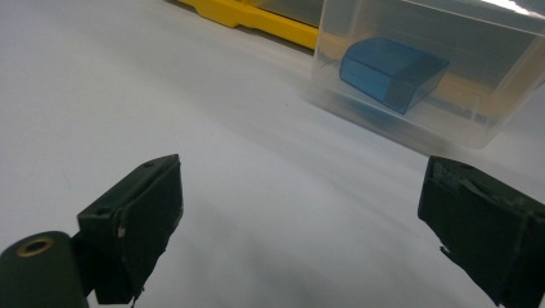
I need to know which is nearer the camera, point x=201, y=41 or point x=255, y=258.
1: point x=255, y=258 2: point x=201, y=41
1
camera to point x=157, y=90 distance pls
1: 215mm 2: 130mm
1
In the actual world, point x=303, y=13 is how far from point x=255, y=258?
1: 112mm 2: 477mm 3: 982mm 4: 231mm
4
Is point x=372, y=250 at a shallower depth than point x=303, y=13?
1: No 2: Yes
2
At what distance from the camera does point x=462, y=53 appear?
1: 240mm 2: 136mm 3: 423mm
2
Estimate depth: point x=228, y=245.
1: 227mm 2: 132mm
2
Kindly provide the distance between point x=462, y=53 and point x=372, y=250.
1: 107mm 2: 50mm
1
